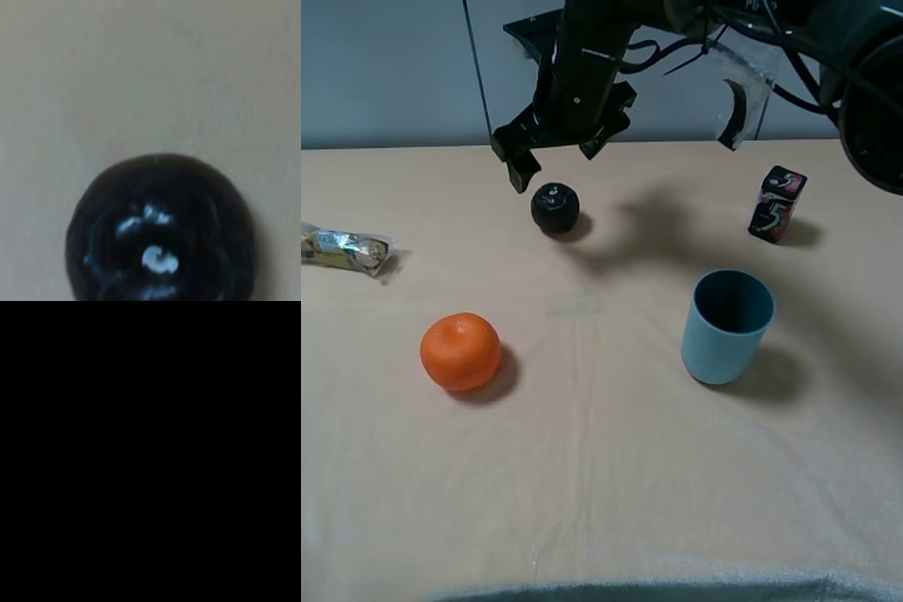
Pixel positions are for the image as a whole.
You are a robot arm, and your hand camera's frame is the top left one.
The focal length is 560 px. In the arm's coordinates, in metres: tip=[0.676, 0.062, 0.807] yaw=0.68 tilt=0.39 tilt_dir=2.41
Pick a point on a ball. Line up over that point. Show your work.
Ball: at (162, 252)
Spot straight below the gripper: (168, 262)
Gap right in the picture ≈ -0.002 m
Gap up in the picture ≈ 0.003 m
Picture right, in the arm's axes = (cos(yaw), sin(yaw)) = (cos(0.68), sin(0.68)) = (0.778, 0.629)
Picture up, in the arm's axes = (-sin(yaw), cos(yaw)) = (-0.629, 0.778)
Move = gap right * picture right + gap up * picture up = -0.002 * (0.778, 0.629) + 0.003 * (-0.629, 0.778) = (-0.003, 0.001) m
Target = tip + move = (0.676, 0.062) + (-0.003, 0.001) = (0.673, 0.063) m
Distance to move = sqrt((-0.003)^2 + 0.001^2) = 0.003 m
Lined up before moving (within 0.02 m)? 0.003 < 0.02, so yes
